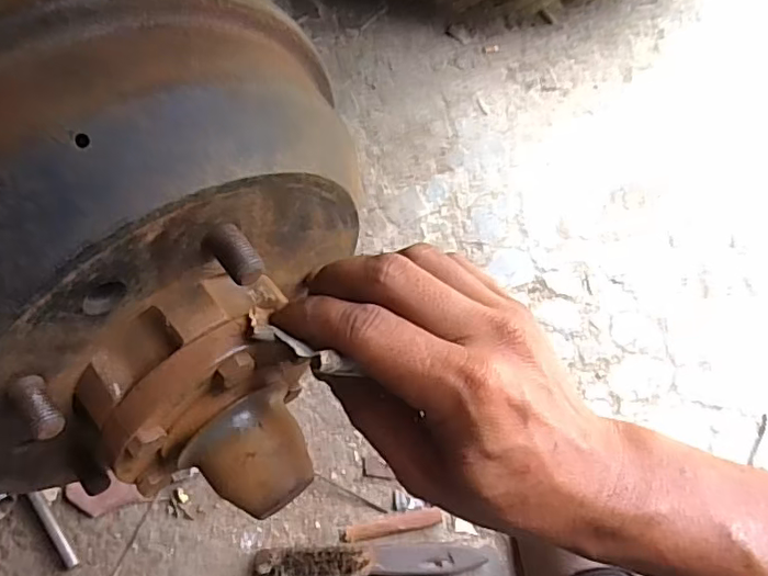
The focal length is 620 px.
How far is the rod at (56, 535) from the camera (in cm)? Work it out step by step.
Opposite edges: (35, 491), (72, 569)
Actual size ≈ 9.3 cm
Apparent size = √((72 − 35)² + (569 − 491)²) = 86 px
Depth = focal length × actual size ÷ apparent size = 620 × 9.3 ÷ 86 = 67.0 cm
